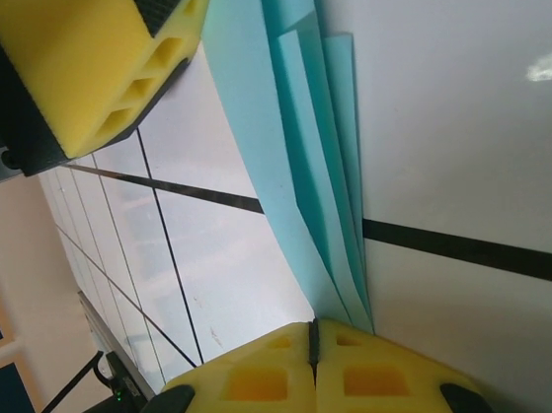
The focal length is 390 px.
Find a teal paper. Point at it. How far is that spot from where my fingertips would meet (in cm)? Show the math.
Where the fingertips would meet: pixel (316, 344), depth ≈ 9.3 cm
Teal paper: pixel (313, 188), depth ≈ 7.7 cm
Ahead = object depth - fingertip depth = 7.7 - 9.3 = -1.6 cm
Right of the fingertips ≈ -0.1 cm
Down from the fingertips ≈ -3.7 cm
Distance = sqrt(ahead^2 + right^2 + down^2) = sqrt((-1.6)^2 + (-0.1)^2 + (-3.7)^2) = 4.0 cm
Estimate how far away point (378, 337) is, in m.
0.08
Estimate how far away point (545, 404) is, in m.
0.06
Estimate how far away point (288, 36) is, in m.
0.07
